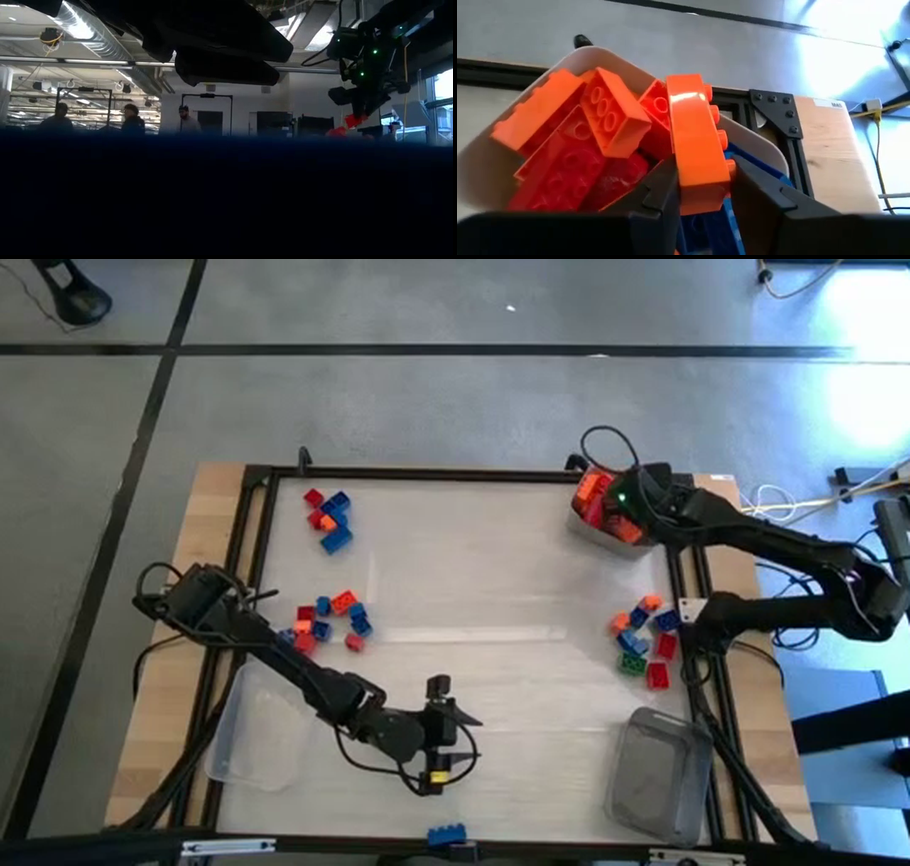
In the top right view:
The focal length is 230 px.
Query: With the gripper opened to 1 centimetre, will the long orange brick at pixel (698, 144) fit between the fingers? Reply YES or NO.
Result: NO
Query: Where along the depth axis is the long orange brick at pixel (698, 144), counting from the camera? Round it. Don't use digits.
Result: Ten centimetres
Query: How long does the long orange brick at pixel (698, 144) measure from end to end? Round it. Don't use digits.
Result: Seven centimetres
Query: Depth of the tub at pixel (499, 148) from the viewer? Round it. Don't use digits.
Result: Sixteen centimetres
